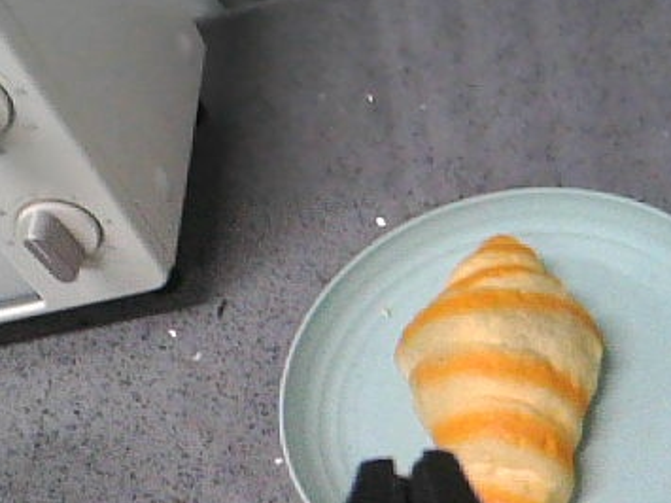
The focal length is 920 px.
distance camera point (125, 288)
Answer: About 46.1 cm from the camera.
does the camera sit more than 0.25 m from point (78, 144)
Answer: Yes
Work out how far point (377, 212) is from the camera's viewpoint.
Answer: 49.5 cm, roughly.
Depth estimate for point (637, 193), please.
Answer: Looks like 44.7 cm.
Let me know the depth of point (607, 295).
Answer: Point (607, 295) sits about 40.6 cm away.
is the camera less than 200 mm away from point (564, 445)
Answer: No
